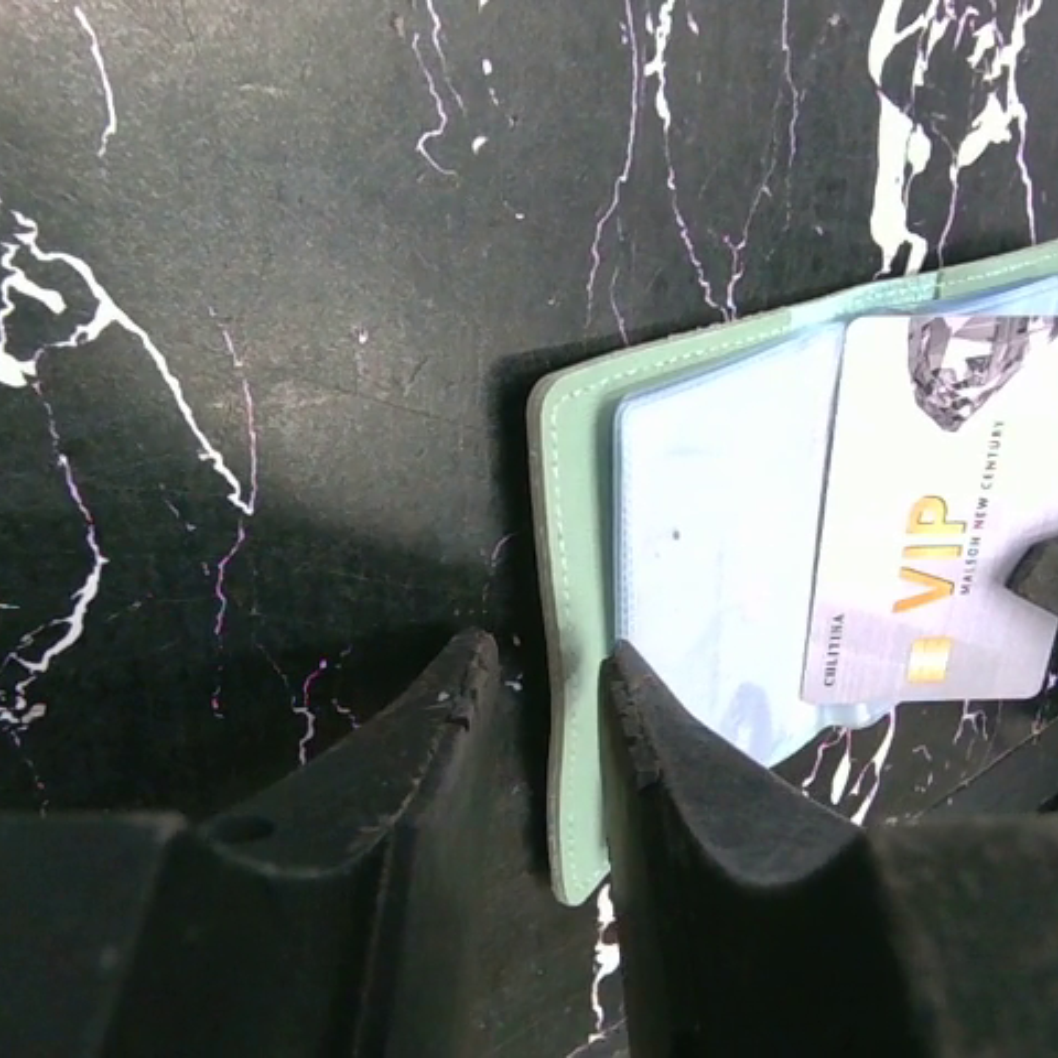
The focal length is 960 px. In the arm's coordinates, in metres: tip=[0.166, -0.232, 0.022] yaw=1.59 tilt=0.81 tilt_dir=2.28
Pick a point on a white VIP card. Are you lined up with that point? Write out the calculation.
White VIP card: at (975, 397)
Spot straight below the gripper: (533, 645)
Gap right in the picture ≈ 0.093 m
Gap up in the picture ≈ 0.029 m
Picture right, in the arm's axes = (cos(yaw), sin(yaw)) = (cos(1.59), sin(1.59)) = (-0.019, 1.000)
Picture up, in the arm's axes = (-sin(yaw), cos(yaw)) = (-1.000, -0.019)
Move = gap right · picture right + gap up · picture up = 0.093 · (-0.019, 1.000) + 0.029 · (-1.000, -0.019) = (-0.031, 0.092) m
New position = tip + move = (0.166, -0.232) + (-0.031, 0.092) = (0.135, -0.140) m
Length of the move = √((-0.031)² + 0.092²) = 0.097 m
Lined up (within 0.02 m)? 0.097 ≥ 0.02, so no
